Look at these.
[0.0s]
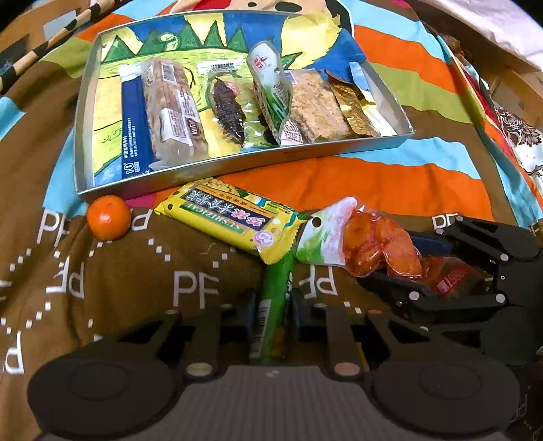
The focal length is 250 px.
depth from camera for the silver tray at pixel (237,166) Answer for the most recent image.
around 0.20 m
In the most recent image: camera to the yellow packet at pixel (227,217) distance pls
around 0.17 m
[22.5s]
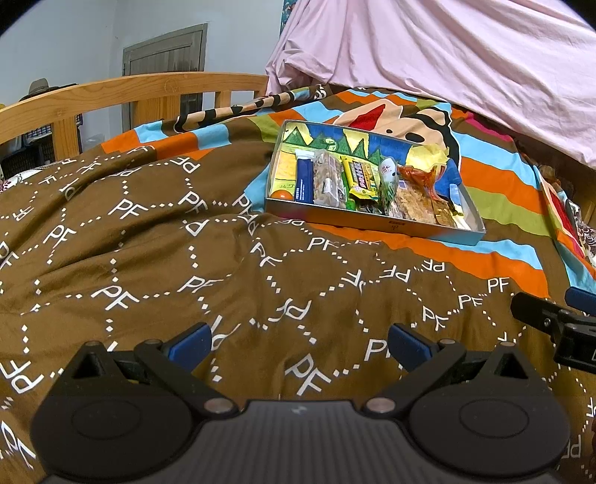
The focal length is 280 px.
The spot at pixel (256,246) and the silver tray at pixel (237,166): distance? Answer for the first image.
around 0.08 m
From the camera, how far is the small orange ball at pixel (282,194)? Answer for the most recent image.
around 0.36 m
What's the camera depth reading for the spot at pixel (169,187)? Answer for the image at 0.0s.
around 0.19 m
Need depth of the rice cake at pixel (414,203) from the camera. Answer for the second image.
around 0.40 m
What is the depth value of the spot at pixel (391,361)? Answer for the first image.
around 0.06 m
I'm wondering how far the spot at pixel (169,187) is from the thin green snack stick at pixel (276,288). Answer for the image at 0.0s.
around 0.12 m
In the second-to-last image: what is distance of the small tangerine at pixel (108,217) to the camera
around 0.14 m
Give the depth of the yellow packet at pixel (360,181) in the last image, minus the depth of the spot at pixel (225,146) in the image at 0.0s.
0.19 m
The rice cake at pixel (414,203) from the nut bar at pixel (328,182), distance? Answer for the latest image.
around 0.14 m
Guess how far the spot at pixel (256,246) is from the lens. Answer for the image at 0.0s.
around 0.16 m
